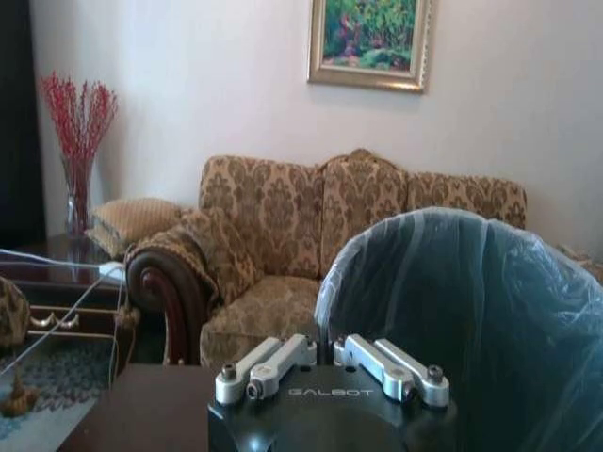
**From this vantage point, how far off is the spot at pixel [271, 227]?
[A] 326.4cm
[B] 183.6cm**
B

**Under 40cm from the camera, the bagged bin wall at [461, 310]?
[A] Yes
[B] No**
A

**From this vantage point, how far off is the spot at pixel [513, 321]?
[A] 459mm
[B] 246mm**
B

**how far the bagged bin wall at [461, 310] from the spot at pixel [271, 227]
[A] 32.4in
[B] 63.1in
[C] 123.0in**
B

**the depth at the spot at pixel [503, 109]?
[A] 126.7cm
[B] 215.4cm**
B

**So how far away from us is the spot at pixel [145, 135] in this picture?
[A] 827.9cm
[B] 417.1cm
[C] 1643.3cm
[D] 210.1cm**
D

